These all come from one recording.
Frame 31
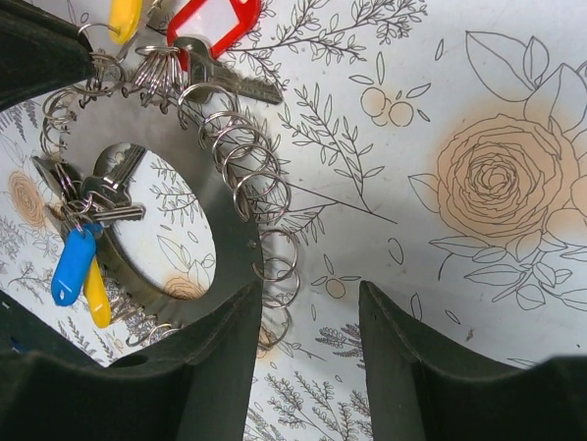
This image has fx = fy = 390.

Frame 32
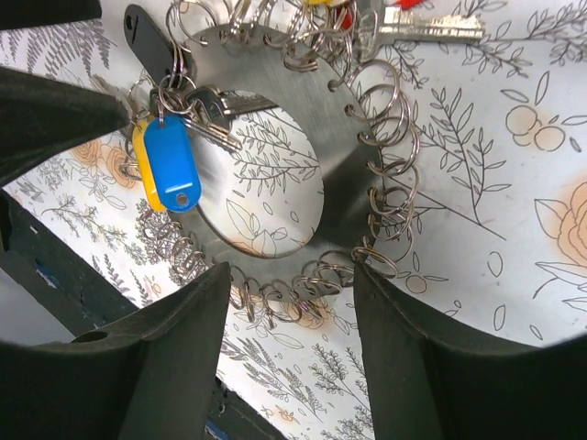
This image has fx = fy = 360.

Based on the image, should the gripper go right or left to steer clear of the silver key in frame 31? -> Right
